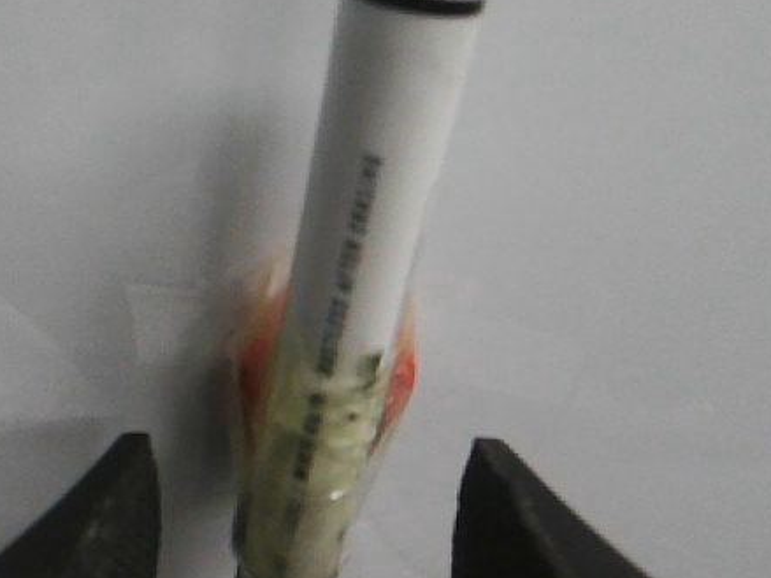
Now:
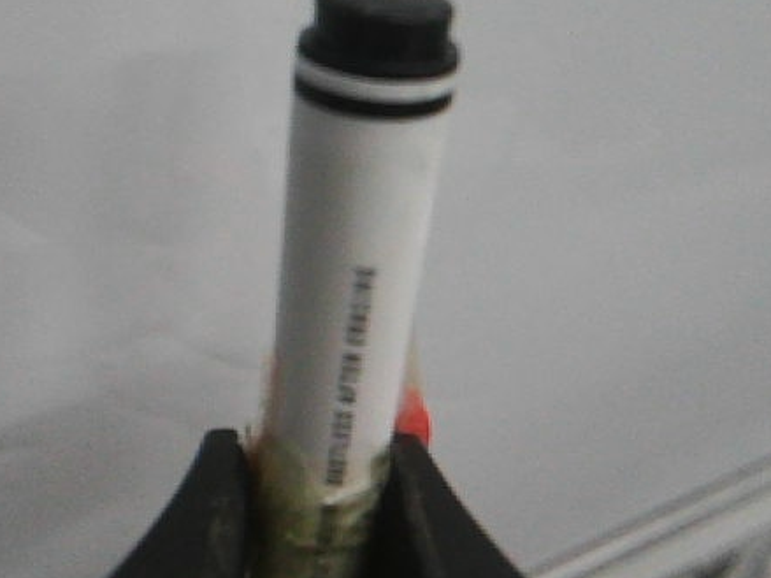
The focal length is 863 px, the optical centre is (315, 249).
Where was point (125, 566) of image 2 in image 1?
on the gripper
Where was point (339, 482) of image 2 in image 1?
moved
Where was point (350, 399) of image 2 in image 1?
moved
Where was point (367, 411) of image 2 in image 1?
moved
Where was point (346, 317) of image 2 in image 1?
moved
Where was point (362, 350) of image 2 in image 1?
moved
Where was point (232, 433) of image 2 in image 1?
on the gripper
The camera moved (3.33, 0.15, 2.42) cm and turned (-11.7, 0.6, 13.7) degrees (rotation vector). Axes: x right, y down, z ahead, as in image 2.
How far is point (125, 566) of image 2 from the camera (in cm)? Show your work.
In image 1: it moves with the camera, so can't triangulate
Estimated depth ≈ 8.0 cm
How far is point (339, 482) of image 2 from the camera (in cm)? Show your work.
In image 1: it moved, so can't triangulate
Estimated depth ≈ 9.4 cm
